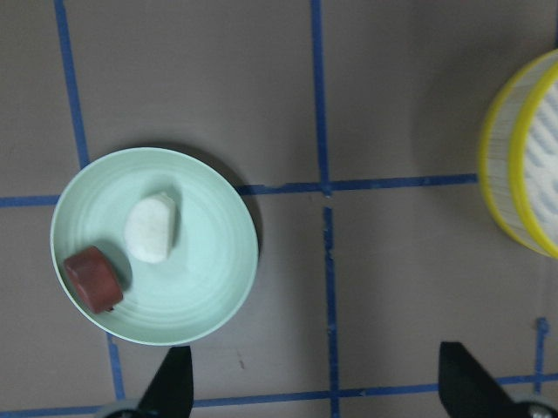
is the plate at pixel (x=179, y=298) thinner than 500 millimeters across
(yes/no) yes
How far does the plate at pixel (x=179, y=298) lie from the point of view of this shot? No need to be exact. ~43 centimeters
